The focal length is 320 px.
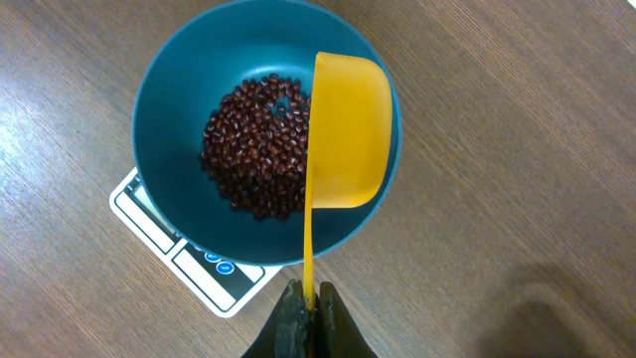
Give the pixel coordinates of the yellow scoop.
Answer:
[348,130]

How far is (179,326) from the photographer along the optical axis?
29.8 centimetres

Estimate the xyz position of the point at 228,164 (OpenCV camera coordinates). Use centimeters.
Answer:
(-6.9, -1.1, 25.7)

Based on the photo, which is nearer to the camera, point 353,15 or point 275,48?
point 275,48

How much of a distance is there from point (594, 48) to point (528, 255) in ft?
0.689

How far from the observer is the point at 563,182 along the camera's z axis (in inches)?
12.00

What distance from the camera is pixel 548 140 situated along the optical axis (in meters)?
0.306

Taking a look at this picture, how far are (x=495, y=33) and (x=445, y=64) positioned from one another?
0.190 ft

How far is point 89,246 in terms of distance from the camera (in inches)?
11.79

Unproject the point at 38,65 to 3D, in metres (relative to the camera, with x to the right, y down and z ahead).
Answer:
(-0.263, -0.108, 0.304)

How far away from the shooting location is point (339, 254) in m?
0.300

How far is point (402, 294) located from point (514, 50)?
0.843 ft

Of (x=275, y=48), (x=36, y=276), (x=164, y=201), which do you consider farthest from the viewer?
(x=36, y=276)

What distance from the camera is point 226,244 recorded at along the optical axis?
21.3 cm

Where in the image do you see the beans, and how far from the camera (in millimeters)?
[253, 149], 256 millimeters

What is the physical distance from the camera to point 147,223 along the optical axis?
284mm

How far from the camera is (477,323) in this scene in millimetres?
300

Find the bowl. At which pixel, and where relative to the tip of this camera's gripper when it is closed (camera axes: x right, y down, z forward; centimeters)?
(170, 94), offset (-9.9, -9.2, 12.5)

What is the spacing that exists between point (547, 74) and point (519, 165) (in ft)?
0.305

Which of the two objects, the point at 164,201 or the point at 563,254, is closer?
the point at 164,201
